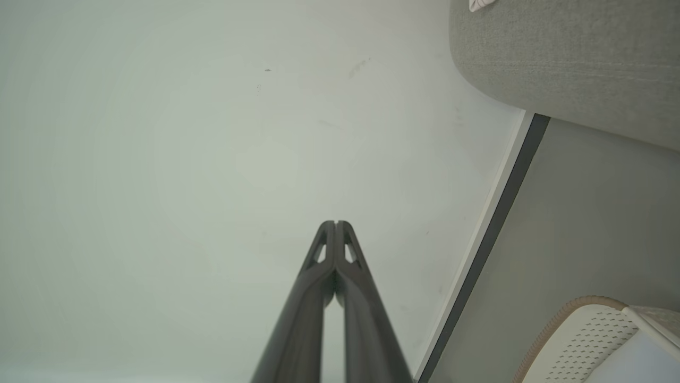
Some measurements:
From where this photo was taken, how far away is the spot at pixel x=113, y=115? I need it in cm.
approximately 49.3 cm
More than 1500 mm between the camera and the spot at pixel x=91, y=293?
no
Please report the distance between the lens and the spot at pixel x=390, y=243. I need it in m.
approximately 0.667 m
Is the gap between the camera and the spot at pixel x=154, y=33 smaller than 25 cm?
no
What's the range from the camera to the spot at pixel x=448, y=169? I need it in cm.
approximately 58.0 cm
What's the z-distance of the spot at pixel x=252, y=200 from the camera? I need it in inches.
approximately 23.4 in
